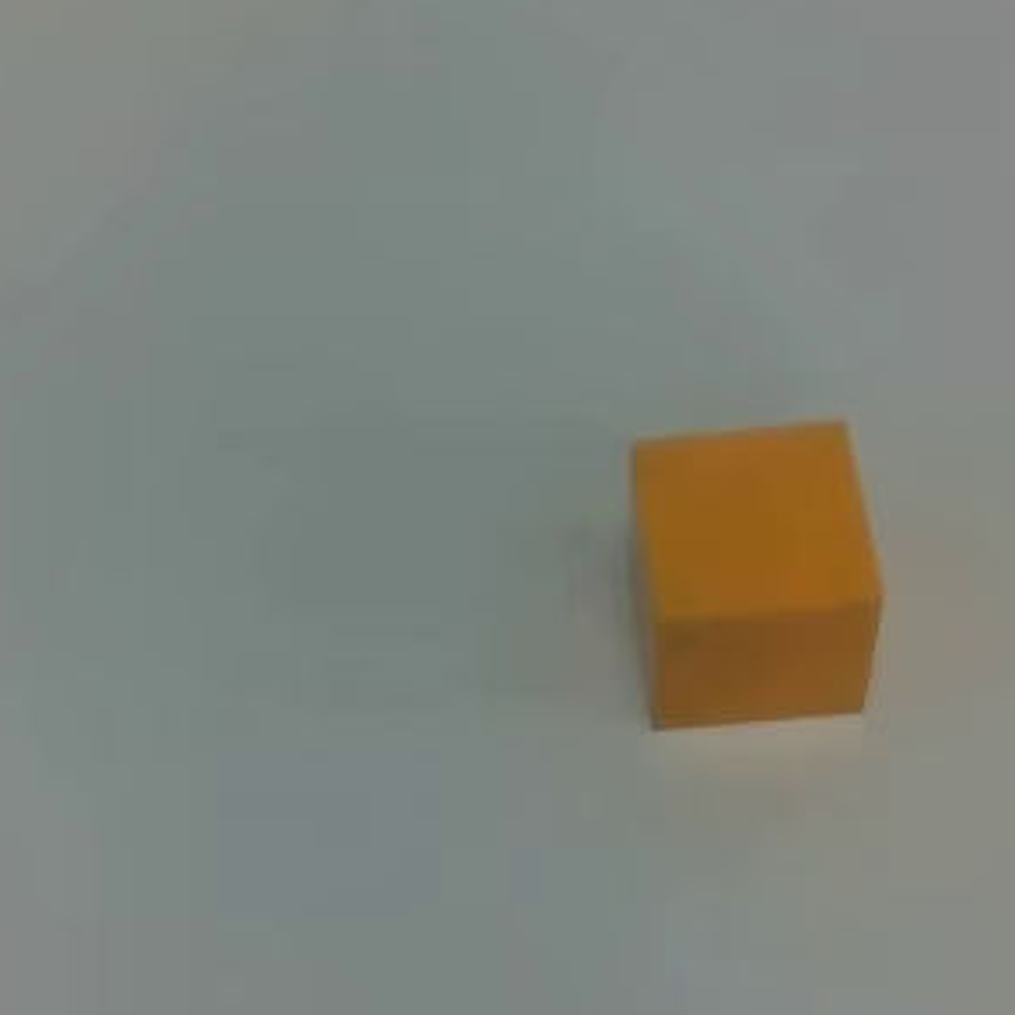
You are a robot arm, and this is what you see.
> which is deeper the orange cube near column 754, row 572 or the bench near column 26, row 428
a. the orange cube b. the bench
b
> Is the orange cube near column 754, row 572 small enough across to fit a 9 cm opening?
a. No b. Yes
b
